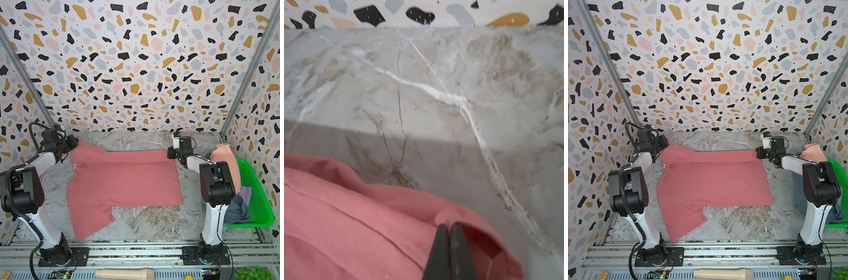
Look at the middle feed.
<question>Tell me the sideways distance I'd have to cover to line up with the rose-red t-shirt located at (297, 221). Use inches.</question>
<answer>6 inches left</answer>
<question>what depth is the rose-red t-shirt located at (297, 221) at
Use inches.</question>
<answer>7 inches</answer>
